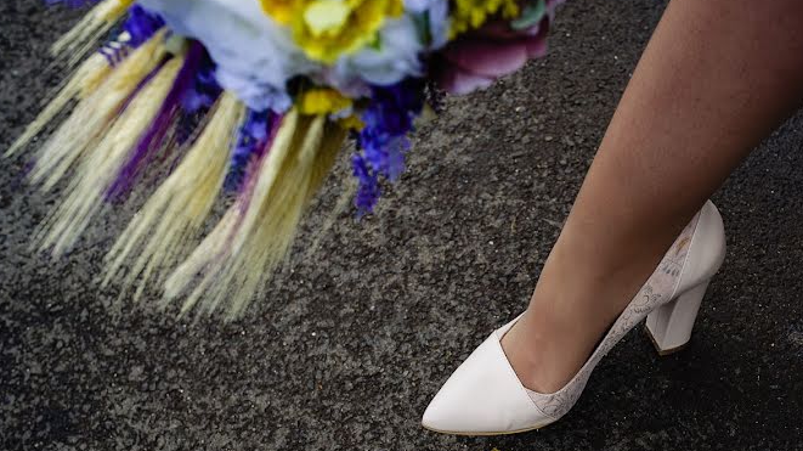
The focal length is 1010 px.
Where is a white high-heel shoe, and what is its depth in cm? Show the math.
Pixel: (655, 302)
Edge pixels: (434, 430), (723, 255)
Span in pixels = √((723 - 434)² + (430 - 255)²) = 338 px
Real span ≈ 24.6 cm
Distance = focal length · real span / span in pixels = 1010 · 24.6 / 338 = 73.5 cm
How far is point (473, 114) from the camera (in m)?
0.944
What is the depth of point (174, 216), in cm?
47.9
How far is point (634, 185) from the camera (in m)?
0.567
